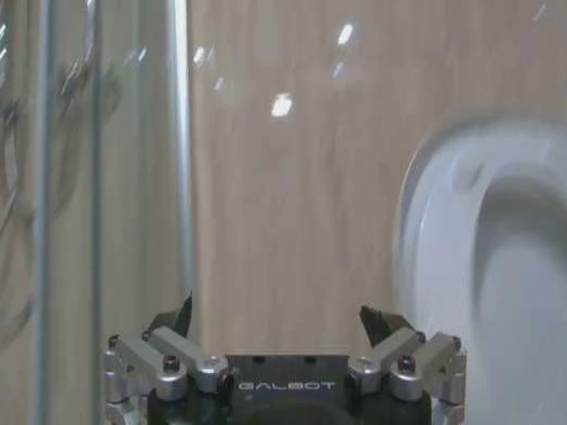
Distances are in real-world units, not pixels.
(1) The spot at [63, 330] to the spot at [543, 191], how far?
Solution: About 0.981 meters
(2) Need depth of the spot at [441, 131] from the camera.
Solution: About 0.623 meters
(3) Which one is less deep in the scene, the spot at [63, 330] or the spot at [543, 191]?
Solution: The spot at [543, 191]
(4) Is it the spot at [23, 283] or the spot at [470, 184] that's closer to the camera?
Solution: The spot at [470, 184]
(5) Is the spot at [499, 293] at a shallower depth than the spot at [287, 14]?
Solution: Yep
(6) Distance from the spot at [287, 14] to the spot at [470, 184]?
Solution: About 0.585 meters
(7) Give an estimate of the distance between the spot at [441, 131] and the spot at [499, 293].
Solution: About 0.219 meters
